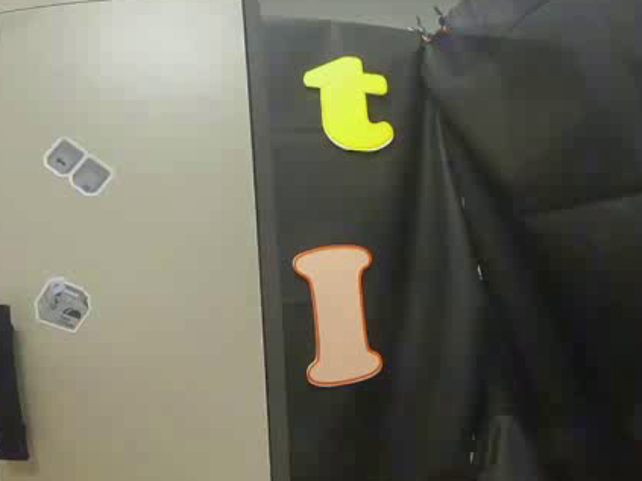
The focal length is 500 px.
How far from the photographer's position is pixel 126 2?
0.396 meters

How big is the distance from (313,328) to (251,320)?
548 mm

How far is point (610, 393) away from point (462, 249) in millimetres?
477

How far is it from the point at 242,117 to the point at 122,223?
0.140m

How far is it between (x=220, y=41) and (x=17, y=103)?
19.2 cm

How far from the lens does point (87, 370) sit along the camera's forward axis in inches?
13.17

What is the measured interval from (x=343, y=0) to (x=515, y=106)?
24.40 inches

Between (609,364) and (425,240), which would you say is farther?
(425,240)

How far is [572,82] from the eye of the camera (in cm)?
63.9

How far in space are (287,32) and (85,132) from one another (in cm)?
83.5

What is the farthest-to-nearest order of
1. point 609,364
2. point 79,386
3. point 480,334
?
point 480,334
point 609,364
point 79,386

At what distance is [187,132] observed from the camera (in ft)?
1.260

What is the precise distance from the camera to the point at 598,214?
2.016ft

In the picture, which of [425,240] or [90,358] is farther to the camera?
[425,240]

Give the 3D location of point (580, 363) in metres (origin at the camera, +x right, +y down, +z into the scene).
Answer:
(0.413, 0.201, 0.668)

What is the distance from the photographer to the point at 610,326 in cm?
59.7

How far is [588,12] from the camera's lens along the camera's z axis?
572mm

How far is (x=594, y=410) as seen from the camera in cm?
63.0

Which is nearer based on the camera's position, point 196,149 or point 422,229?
point 196,149

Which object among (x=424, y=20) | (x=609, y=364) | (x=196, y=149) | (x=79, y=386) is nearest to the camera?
(x=79, y=386)

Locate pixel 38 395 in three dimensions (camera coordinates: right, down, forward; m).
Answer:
(-0.221, 0.136, 0.321)

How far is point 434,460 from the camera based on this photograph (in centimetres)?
90.3

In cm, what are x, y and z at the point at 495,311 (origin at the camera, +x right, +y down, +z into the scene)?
(35.1, 15.2, 92.5)
